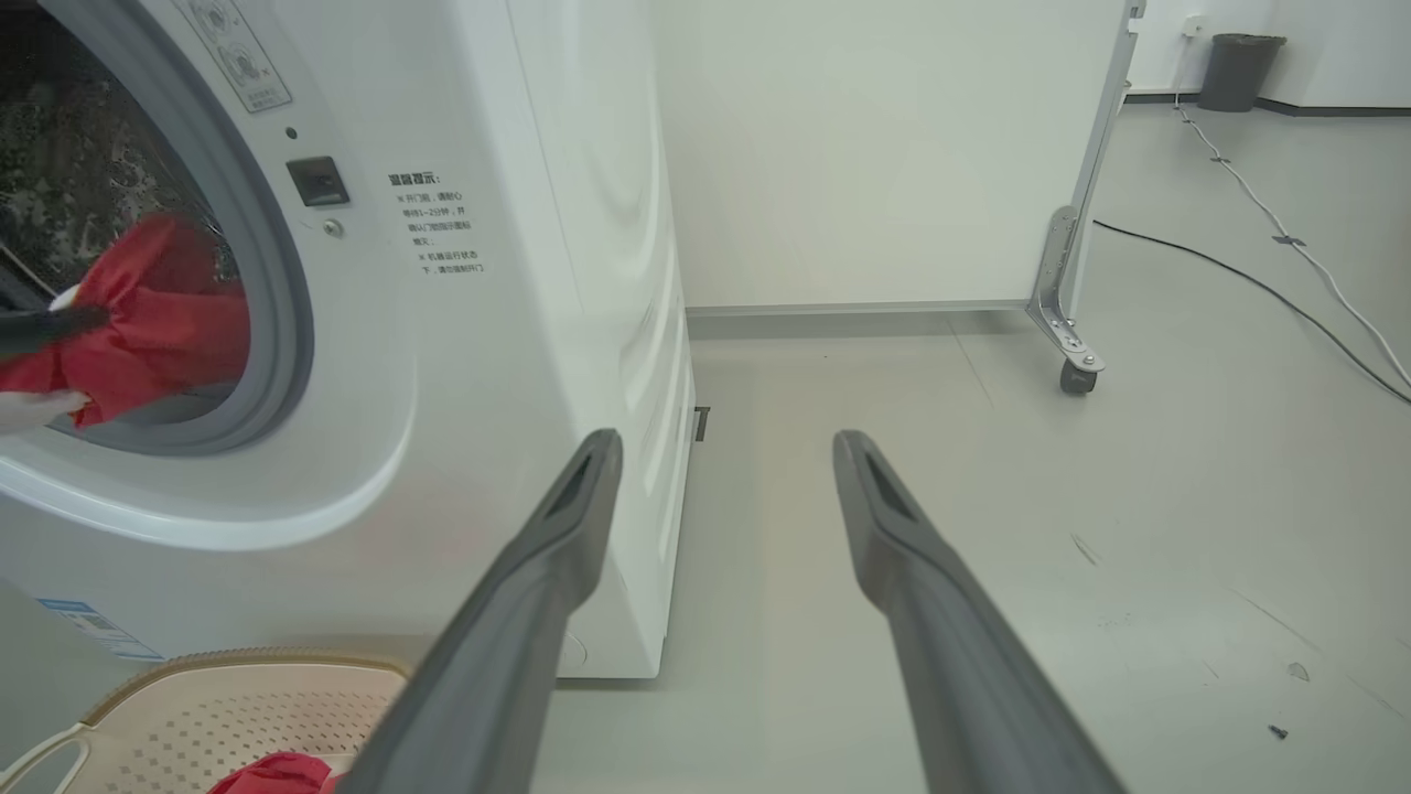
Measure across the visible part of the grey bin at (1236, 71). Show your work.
Actual size ≈ 22.4 cm
Endpoints: (1208, 64), (1264, 78)
Size in the image = sqrt((1264 - 1208)^2 + (78 - 64)^2) = 58 px
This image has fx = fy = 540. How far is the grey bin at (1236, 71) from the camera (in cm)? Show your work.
Depth = focal length * actual size / size in the image = 540 * 22.4 / 58 = 208.6 cm
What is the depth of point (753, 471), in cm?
72.0
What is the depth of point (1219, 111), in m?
2.157
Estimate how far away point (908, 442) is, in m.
0.750
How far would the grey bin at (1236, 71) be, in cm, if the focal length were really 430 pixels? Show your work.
Depth = focal length * actual size / size in the image = 430 * 22.4 / 58 = 166.1 cm
